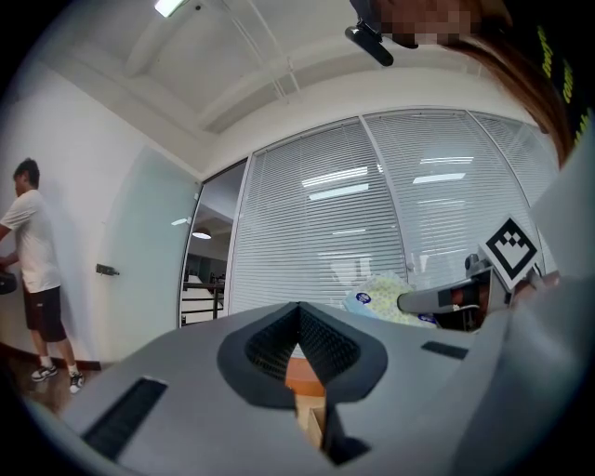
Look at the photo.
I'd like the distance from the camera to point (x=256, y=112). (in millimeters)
approximately 1694 millimeters
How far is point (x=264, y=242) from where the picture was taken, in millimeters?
approximately 931 millimeters
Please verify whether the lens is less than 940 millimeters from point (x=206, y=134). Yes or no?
no
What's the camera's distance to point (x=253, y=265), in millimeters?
approximately 911 millimeters
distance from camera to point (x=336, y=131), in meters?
approximately 0.983 meters
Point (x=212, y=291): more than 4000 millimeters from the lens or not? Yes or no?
no
